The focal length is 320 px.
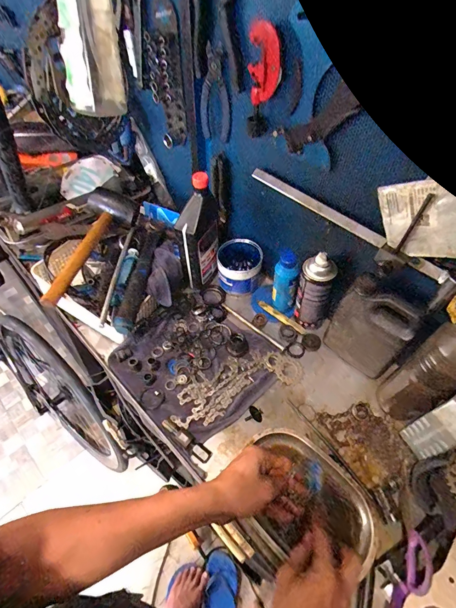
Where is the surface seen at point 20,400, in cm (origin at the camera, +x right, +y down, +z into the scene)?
(-96.4, 44.8, 150.3)

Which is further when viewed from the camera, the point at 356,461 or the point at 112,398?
the point at 112,398

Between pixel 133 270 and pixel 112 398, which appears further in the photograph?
pixel 112 398

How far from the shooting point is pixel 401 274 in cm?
49.5

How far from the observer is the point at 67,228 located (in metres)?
0.784

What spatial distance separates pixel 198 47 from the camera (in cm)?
55.8

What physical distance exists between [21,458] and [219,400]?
1231 mm

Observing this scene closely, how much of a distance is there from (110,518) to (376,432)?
44.5 centimetres

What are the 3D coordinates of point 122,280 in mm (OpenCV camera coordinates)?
(-211, -48, 650)

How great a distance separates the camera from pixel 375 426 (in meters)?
0.574

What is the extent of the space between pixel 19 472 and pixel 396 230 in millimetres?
1628

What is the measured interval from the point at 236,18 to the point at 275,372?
587 mm

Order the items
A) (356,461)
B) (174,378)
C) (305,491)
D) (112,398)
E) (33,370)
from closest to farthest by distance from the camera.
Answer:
(305,491)
(356,461)
(174,378)
(112,398)
(33,370)

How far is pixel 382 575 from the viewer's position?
17.66 inches

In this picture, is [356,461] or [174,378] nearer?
[356,461]

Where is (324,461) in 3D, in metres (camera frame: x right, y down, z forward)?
(0.156, 0.255, 0.523)

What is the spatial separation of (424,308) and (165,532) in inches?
18.46

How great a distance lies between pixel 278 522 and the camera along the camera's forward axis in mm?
438

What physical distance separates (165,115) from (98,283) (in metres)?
0.398

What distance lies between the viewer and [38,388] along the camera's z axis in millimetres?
1115

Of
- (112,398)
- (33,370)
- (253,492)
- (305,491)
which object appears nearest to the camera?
(253,492)

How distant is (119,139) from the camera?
776 millimetres

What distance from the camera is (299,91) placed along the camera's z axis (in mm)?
475
